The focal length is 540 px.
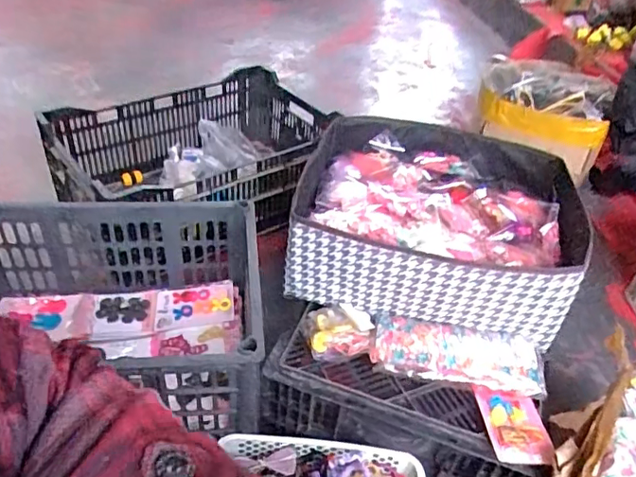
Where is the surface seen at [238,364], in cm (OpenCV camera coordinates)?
(-10.0, 16.0, 67.3)

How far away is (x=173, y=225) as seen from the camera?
3.117 feet

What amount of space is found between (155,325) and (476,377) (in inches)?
21.59

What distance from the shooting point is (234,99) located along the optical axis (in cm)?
152.2

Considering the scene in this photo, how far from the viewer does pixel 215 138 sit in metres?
1.38

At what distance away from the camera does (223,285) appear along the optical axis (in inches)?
39.78

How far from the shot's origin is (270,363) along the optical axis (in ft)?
2.54

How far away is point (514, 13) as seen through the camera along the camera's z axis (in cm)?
245.7

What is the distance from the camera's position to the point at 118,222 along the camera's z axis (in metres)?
0.94

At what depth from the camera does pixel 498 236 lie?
2.585 feet

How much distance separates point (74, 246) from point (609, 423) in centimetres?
87.1

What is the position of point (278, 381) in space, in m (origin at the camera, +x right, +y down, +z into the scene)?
(-0.057, 0.206, 0.768)

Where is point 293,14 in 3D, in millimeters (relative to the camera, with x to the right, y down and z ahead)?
(-117, -1074, 2617)

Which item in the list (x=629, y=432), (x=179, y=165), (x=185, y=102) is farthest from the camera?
(x=185, y=102)

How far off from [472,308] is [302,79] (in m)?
1.48

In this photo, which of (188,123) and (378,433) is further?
(188,123)

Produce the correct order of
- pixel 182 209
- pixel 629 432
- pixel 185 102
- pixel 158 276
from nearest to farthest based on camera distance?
pixel 629 432
pixel 182 209
pixel 158 276
pixel 185 102

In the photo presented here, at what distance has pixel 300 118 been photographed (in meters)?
1.44

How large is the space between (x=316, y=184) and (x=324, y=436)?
0.40 meters

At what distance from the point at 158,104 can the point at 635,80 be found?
1164 millimetres

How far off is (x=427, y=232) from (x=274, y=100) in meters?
0.84

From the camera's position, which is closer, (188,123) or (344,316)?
(344,316)

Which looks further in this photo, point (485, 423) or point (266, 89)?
point (266, 89)
